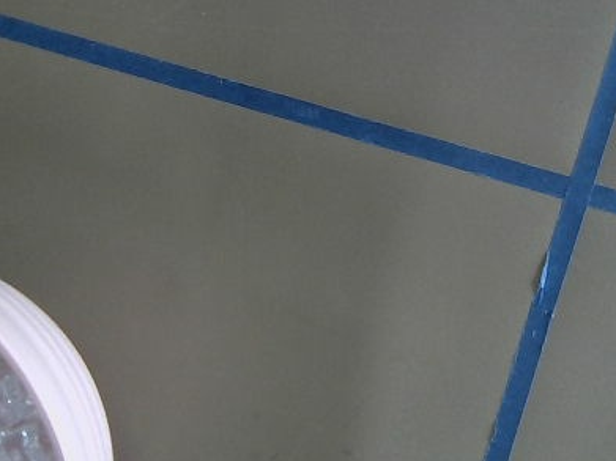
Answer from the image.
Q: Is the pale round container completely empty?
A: No, there is something clear and shiny inside it.
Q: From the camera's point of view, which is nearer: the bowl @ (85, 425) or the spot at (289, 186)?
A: the bowl @ (85, 425)
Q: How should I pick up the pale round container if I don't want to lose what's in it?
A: Keep it level and lift it gently so the clear, shiny contents don't spill out.
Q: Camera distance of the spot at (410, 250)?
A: 31.5 centimeters
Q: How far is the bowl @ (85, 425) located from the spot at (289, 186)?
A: 12.3 centimeters
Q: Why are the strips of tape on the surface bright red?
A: The strips of tape aren't red; they are blue.
